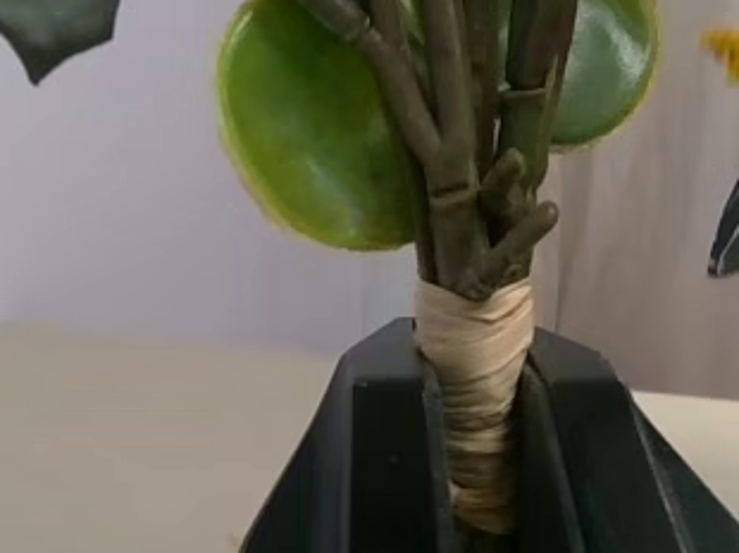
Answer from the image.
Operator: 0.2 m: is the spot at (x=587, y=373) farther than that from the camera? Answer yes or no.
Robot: no
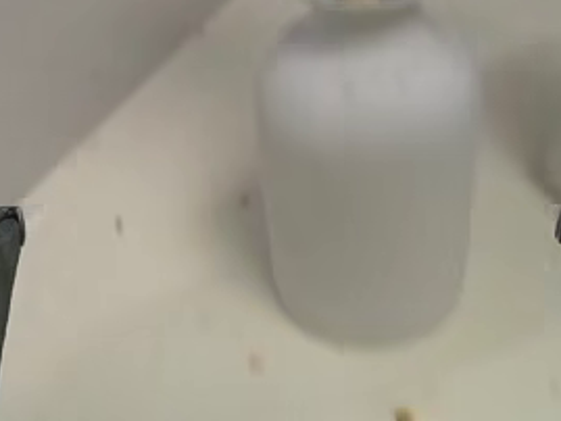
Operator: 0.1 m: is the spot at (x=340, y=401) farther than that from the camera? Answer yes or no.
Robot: yes
